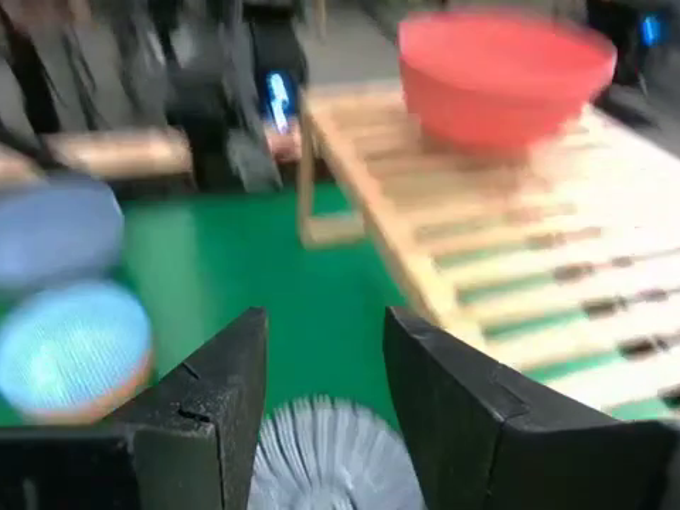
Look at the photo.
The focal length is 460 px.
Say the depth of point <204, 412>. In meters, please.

Approx. 0.059 m.

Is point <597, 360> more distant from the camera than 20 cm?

Yep.

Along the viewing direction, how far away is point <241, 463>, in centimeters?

Approx. 7.3 cm.

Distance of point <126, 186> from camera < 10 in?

Nope.

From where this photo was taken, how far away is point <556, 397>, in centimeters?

Approx. 7.0 cm.

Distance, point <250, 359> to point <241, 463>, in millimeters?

Approx. 17 mm.

